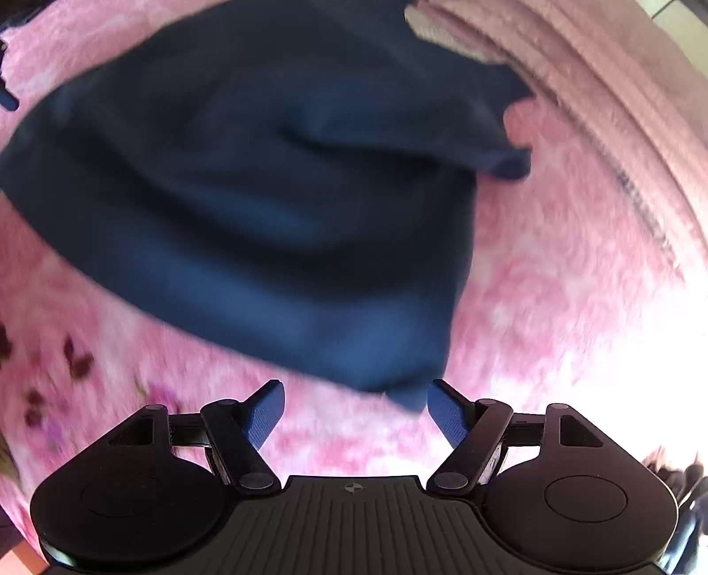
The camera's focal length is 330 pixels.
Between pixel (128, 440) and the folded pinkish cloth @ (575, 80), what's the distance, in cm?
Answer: Looks like 71.3 centimeters.
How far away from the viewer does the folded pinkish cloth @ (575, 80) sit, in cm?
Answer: Approximately 38.0 centimeters.
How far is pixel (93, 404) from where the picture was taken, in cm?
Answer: Roughly 20.4 centimeters.
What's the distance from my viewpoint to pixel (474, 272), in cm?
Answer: 27.5 centimeters or so.
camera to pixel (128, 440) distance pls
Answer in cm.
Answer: The depth is 6.8 centimeters.
